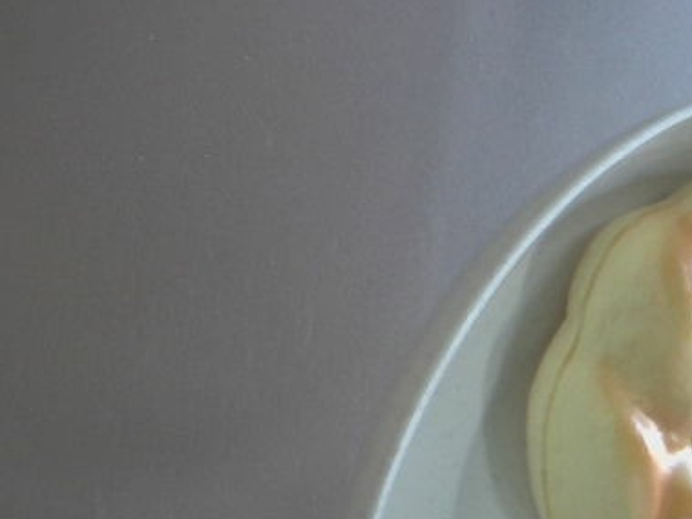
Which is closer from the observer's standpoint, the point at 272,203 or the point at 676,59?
the point at 272,203

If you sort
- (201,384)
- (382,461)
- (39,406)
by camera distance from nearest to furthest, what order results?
1. (382,461)
2. (39,406)
3. (201,384)

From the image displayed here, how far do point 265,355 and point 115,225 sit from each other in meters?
0.078

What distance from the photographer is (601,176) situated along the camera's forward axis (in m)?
0.176

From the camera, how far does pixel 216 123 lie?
0.323m

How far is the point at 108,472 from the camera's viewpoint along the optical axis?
305mm

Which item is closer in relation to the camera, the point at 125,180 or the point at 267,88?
the point at 125,180

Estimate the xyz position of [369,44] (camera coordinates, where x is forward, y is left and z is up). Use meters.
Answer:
(0.355, -0.010, 0.090)

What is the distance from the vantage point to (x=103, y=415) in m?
0.304

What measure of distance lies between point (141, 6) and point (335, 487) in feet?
0.668

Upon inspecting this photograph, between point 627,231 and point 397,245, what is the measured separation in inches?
7.67

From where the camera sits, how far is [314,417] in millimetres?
345

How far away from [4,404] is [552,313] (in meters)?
0.202

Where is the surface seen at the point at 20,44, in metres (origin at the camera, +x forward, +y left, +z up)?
(0.288, 0.115, 0.076)

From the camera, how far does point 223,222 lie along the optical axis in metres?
0.325

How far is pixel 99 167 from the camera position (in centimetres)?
30.2

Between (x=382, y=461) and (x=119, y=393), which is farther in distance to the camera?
(x=119, y=393)

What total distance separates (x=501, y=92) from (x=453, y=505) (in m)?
0.259

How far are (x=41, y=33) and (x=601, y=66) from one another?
261 millimetres

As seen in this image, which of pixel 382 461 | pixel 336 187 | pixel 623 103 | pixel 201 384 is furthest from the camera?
pixel 623 103

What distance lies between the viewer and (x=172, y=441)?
317 mm

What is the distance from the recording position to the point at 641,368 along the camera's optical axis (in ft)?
0.527

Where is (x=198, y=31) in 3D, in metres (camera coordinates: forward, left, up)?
(0.319, 0.057, 0.087)
